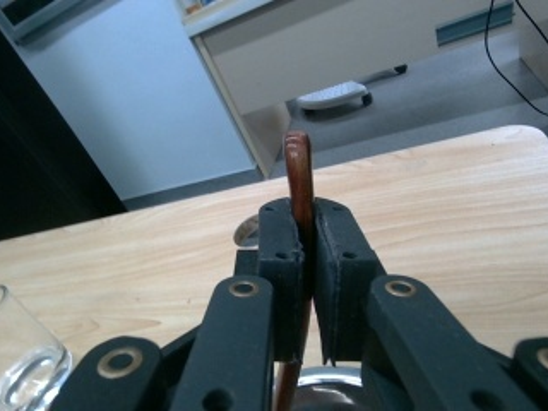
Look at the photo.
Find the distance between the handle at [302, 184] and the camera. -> Depth: 9.9 centimeters.
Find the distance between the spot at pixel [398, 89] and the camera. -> Depth: 185.6 centimeters.
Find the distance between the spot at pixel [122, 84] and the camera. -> Depth: 153.9 centimeters.
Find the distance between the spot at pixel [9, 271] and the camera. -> Depth: 51.4 centimeters.
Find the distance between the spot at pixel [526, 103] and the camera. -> Depth: 135.6 centimeters.
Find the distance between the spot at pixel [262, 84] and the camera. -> Depth: 144.6 centimeters.
